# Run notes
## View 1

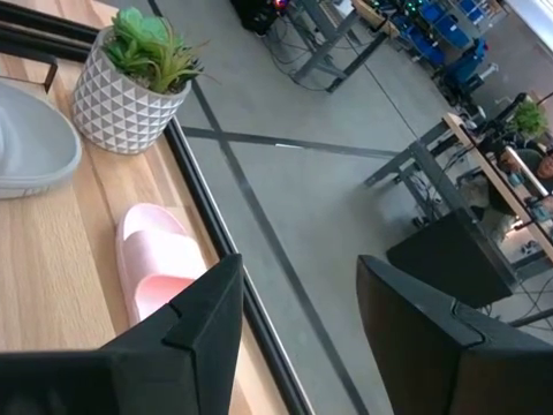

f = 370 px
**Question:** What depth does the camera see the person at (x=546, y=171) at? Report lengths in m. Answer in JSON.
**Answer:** {"value_m": 2.83}

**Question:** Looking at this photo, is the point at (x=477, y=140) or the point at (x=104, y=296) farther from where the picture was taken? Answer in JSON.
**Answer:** {"value": "point at (x=477, y=140)"}

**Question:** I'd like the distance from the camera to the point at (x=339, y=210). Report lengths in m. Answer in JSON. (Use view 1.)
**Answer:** {"value_m": 2.67}

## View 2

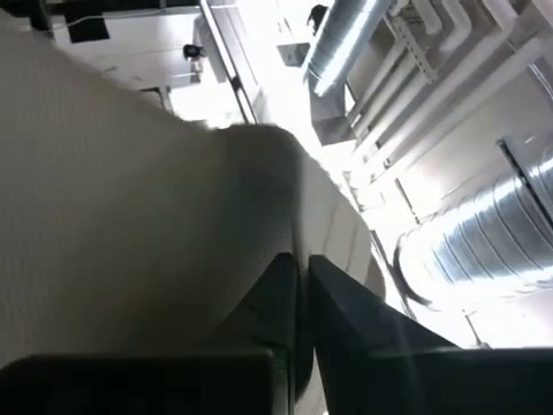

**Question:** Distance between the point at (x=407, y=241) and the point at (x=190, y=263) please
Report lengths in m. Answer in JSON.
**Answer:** {"value_m": 2.29}

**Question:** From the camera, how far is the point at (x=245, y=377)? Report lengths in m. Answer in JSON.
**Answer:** {"value_m": 0.04}

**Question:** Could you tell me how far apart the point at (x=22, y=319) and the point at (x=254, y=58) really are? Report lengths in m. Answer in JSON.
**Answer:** {"value_m": 3.42}

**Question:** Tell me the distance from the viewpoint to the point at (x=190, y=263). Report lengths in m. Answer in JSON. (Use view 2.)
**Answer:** {"value_m": 0.11}

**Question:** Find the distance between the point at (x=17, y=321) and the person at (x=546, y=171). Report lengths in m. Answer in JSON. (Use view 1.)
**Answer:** {"value_m": 3.39}

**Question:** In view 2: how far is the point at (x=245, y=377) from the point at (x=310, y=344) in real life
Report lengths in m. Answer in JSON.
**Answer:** {"value_m": 0.06}

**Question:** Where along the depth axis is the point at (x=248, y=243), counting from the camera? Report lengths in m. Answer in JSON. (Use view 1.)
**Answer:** {"value_m": 1.90}

